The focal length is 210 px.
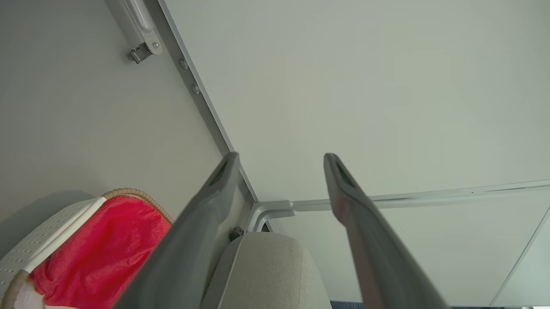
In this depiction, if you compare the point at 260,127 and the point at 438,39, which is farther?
the point at 260,127

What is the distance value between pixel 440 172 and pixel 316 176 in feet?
1.390

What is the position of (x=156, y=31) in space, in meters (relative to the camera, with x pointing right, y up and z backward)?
(-0.358, 0.351, -0.621)

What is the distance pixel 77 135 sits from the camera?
15.81 inches

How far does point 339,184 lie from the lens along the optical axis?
8.4 cm

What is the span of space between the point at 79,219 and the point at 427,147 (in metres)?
0.851

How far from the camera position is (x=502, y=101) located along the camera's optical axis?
0.530 m

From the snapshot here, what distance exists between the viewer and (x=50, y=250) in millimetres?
226

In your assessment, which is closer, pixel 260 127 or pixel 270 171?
pixel 260 127

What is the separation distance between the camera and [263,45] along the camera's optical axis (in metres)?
0.582

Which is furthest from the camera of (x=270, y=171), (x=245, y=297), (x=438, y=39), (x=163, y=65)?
(x=270, y=171)

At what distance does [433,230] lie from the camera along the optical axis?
0.877m

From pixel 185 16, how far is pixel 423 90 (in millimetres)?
684

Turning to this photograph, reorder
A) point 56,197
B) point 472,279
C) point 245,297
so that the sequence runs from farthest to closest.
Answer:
point 472,279 > point 245,297 > point 56,197

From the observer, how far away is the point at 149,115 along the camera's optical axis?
1.861 feet

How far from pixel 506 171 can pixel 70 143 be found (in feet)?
3.913

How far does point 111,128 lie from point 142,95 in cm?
12.9

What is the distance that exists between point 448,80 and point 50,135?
0.892 m

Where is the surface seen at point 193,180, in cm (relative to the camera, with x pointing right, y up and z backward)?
(-27.0, -11.1, -69.6)

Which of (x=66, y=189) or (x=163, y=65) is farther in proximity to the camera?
(x=163, y=65)

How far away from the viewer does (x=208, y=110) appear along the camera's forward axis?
82.7 centimetres

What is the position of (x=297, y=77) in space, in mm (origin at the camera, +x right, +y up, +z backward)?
(67, 207, -614)

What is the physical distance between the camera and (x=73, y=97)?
403 millimetres
